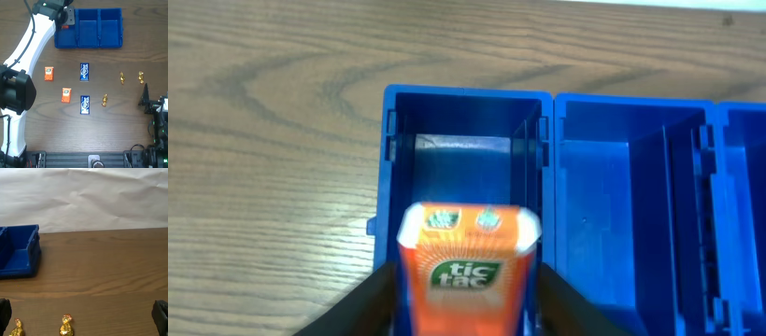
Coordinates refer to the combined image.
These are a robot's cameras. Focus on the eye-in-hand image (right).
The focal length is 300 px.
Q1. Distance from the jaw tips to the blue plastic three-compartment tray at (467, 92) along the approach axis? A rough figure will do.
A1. About 11 centimeters.

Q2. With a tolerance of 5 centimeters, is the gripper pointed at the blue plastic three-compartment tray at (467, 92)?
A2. Yes.

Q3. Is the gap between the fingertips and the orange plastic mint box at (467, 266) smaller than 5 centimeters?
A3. Yes.

